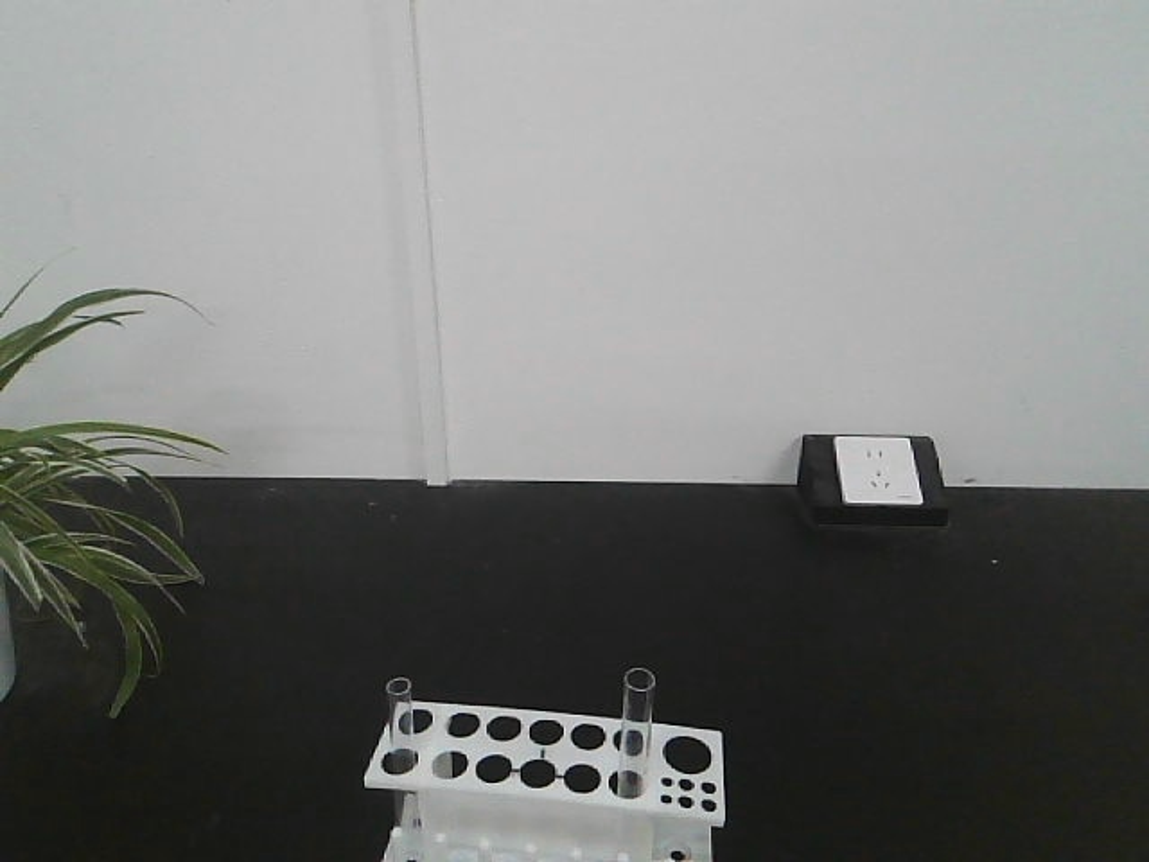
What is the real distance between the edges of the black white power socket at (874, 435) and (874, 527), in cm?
10.8
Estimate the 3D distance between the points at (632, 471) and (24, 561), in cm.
68.2
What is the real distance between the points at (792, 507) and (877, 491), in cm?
9.5
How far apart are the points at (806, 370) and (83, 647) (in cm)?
78.3
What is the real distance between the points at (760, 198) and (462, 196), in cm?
31.4
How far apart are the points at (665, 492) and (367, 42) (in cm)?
58.5
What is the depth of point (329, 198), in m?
0.94
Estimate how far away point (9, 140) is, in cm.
91.7
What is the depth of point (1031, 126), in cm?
89.3
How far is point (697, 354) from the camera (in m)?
1.00
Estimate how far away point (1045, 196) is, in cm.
91.9
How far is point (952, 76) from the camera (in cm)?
87.5
